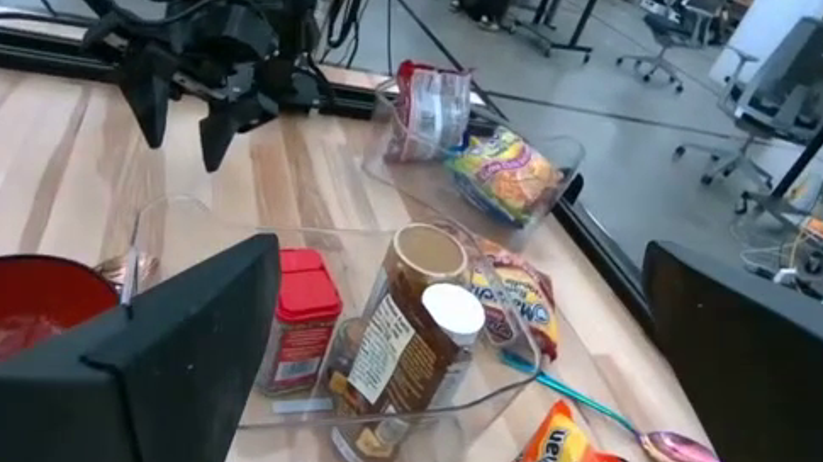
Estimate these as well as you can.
Hey, how wide's the white cap at pixel (453, 306) (millimetres)?
44 mm.
